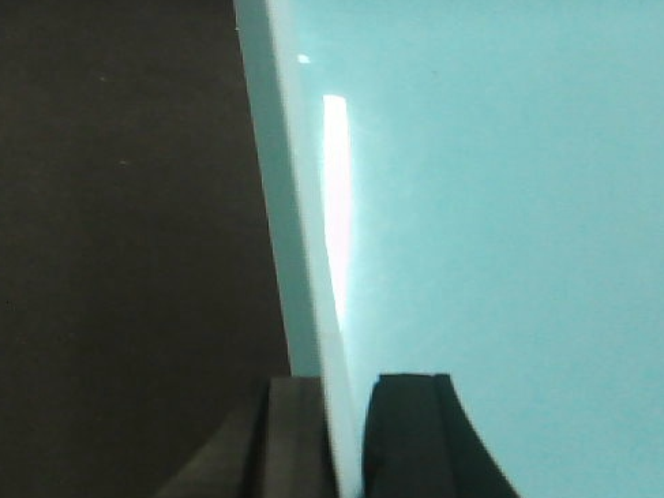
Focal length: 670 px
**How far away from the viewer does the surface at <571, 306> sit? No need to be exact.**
0.22 m

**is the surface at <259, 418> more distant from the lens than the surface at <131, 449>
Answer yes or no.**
no

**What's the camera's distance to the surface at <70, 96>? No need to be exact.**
0.66 m

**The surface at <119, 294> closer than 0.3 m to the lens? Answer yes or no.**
no

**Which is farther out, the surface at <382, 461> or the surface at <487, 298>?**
the surface at <487, 298>

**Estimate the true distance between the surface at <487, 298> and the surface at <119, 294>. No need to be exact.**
0.40 m

